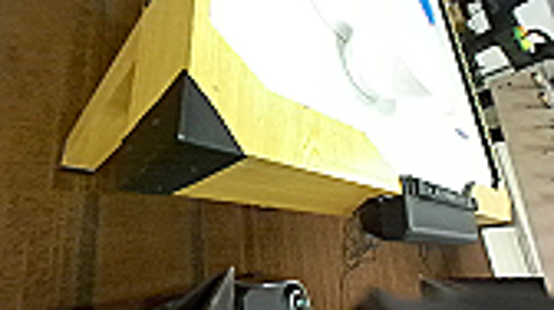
Query: Estimate how far point (x=130, y=278) lies from point (x=522, y=93) in the physical scene. Report lengths in m.
Result: around 2.312 m
Query: Point (x=275, y=117) is how far from the camera? Report lengths in m.
Result: around 0.249 m
Query: Could you estimate how far point (x=130, y=278) is from the camera? Report lengths in m.
Result: around 0.834 m
Query: Distance between point (x=430, y=159) and point (x=275, y=117) please
Report lengths in m.
Result: around 0.359 m
Query: Would point (x=479, y=126) be more than 1 m from the camera in this shot?
Result: no
Query: Can you see whether point (x=430, y=159) or point (x=522, y=93) is farther from the camera?
Result: point (x=522, y=93)
Query: Which is at a greater distance from the camera, point (x=516, y=140) or point (x=443, y=130)?
Result: point (x=516, y=140)
